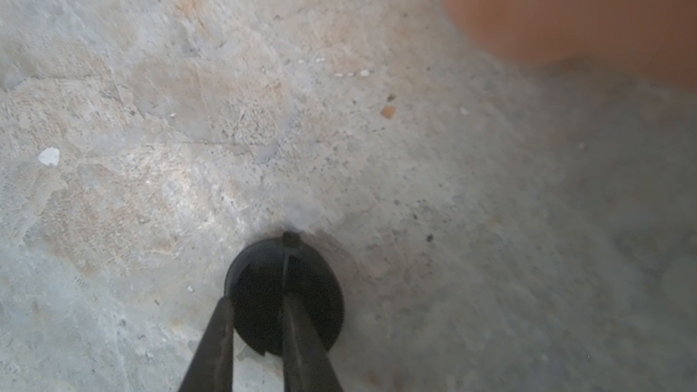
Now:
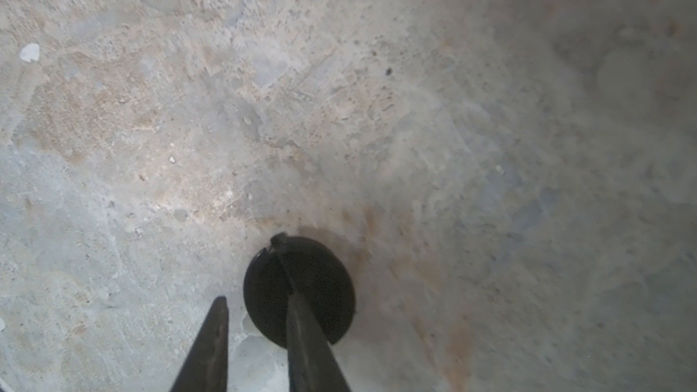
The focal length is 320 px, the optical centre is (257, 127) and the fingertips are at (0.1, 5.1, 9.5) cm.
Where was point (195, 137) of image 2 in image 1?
[215, 270]
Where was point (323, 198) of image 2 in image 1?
[349, 356]
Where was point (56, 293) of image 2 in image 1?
out of view
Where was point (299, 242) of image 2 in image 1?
out of view
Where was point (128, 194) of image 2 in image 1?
[140, 315]
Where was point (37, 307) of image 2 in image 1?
out of view
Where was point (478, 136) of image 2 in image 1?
[523, 320]
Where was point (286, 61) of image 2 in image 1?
[319, 209]
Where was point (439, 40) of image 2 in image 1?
[487, 214]
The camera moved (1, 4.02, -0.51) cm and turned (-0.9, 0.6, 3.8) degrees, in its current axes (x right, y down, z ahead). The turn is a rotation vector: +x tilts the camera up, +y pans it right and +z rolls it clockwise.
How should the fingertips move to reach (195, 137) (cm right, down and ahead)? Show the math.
Same point in image 1: (215, 270)
Lens distortion: small
With the camera's turn undone = (215, 270) rotated by (0.9, -0.6, -3.8) degrees = (221, 267)
Parallax in y = 267 - 137 = 130 px
Pixels from centre = 267 - 127 = 140 px
Depth = (focal length * move down - pixels from centre * move ahead) / parallax = (320 * 4.02 - 140 * (-0.51)) / 130 = (1286.4 - (-71.4)) / 130 = 1357.8 / 130 = 10.4 cm
Right of the camera = (x - centre x) * depth / focal length = (195 - 257) * 10.4 / 320 = -2.0 cm
Down from the camera = (y - centre y) * depth / focal length = (137 - 127) * 10.4 / 320 = 0.3 cm
Offset = (right, down, depth) - fingertips = (-2.0, 0.3, 10.4) - (0.1, 5.1, 9.5) = (-2.1, -4.8, 0.9) cm
Between the fingers? no
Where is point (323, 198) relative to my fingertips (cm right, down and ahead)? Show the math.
Same point in image 1: (349, 356)
Lens distortion: small
With the camera's turn undone = (349, 356) rotated by (0.9, -0.6, -3.8) degrees = (359, 341)
Parallax in y = 341 - 198 = 143 px
Pixels from centre = 341 - 127 = 214 px
Depth = (focal length * move down - pixels from centre * move ahead) / parallax = (320 * 4.02 - 214 * (-0.51)) / 143 = (1286.4 - (-109.14)) / 143 = 1395.54 / 143 = 9.8 cm
Right of the camera ~ 2.0 cm
Down from the camera ~ 2.0 cm
Offset = (right, down, depth) - fingertips = (2.0, 2.0, 9.8) - (0.1, 5.1, 9.5) = (1.9, -3.1, 0.3) cm
Between the fingers? no
